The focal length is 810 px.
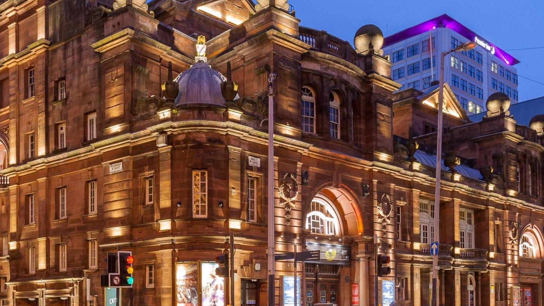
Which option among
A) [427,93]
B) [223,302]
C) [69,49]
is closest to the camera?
[223,302]

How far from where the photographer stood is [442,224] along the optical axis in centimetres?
5467

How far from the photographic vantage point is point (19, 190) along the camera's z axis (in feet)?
146

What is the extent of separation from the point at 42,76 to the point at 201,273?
15680 mm

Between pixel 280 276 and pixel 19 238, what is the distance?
15260 millimetres

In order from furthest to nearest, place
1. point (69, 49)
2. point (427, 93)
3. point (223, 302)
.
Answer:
1. point (427, 93)
2. point (69, 49)
3. point (223, 302)

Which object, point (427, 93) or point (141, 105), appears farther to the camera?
point (427, 93)

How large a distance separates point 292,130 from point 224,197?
568 centimetres

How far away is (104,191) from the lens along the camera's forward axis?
39290 mm

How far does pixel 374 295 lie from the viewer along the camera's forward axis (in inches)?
1717

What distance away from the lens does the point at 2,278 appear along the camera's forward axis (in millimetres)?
45160

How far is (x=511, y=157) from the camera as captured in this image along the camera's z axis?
60237 millimetres

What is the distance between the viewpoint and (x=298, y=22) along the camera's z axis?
41219mm

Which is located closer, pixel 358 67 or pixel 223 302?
pixel 223 302

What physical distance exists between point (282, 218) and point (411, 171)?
12.3 metres

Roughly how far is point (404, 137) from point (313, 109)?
20.7m

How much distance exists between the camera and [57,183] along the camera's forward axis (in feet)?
139

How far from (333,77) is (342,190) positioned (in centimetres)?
607

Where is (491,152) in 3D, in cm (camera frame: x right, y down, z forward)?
(1629, -3, 6009)

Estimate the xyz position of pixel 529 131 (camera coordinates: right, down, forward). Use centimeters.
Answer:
(1998, -164, 6290)

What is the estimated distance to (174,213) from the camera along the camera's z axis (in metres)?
35.6

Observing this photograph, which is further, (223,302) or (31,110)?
(31,110)

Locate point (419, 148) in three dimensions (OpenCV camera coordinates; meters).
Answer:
(10.51, -0.35, 57.74)
